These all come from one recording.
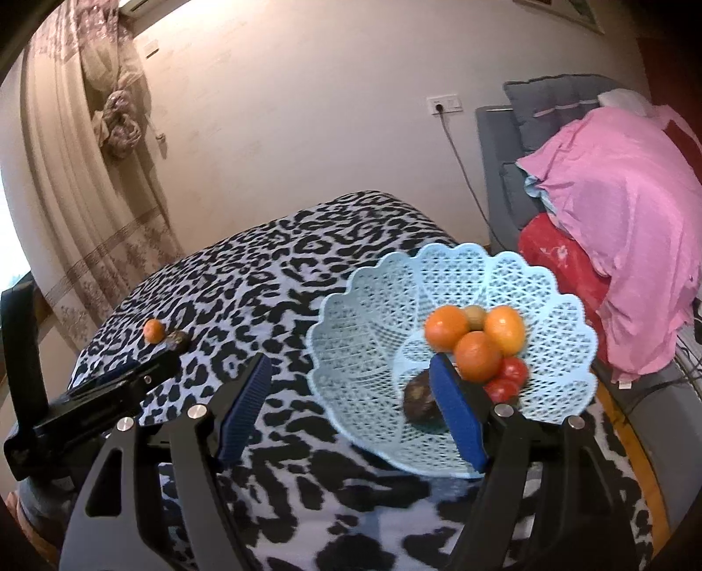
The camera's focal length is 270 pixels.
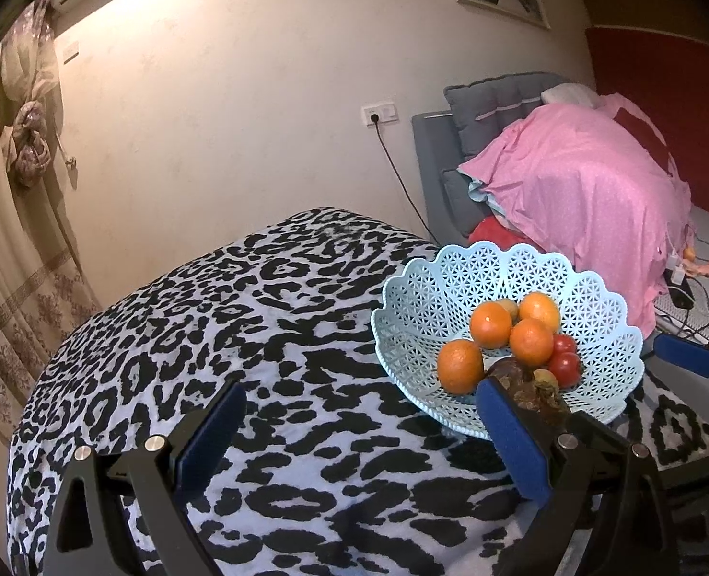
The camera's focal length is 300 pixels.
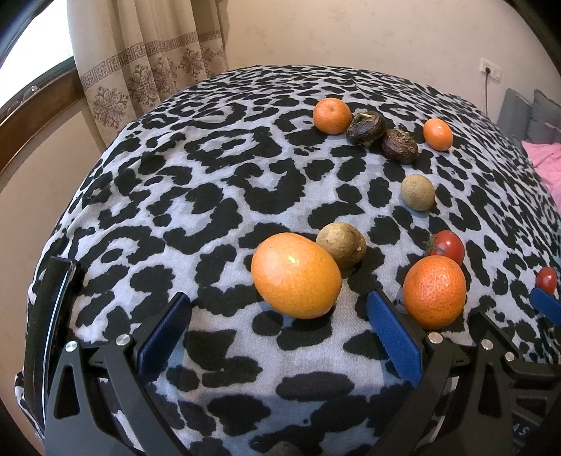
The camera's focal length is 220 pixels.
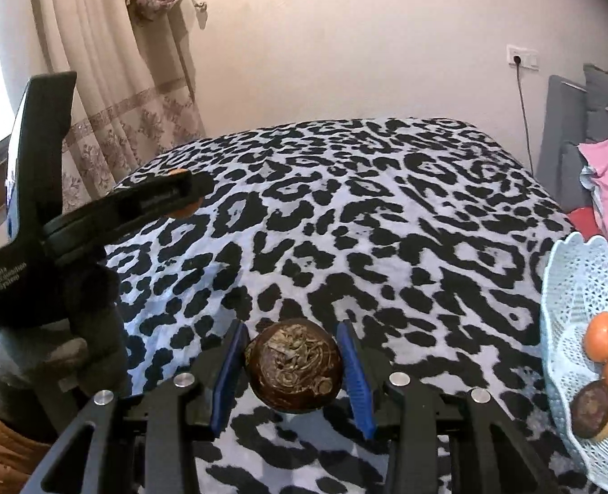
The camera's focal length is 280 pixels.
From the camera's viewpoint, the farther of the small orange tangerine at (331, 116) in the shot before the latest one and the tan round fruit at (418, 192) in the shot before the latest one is the small orange tangerine.
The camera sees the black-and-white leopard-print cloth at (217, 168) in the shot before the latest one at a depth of 17.9 cm.
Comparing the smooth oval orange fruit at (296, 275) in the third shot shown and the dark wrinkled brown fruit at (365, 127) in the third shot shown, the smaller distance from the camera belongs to the smooth oval orange fruit.
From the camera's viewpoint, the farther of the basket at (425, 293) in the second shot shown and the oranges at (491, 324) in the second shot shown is the basket.
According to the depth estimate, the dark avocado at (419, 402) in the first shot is 16.3 cm from the camera.
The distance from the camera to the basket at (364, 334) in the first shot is 23.7 cm.
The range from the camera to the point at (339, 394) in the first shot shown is 17.4 cm.
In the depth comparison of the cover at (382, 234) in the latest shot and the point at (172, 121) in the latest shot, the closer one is the cover at (382, 234) in the latest shot.
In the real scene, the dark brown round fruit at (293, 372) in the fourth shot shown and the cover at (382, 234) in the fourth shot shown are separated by 19.4 cm, point to point.
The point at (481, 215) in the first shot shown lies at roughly 134.1 cm from the camera.
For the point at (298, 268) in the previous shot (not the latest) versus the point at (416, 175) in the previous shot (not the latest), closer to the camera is the point at (298, 268) in the previous shot (not the latest).
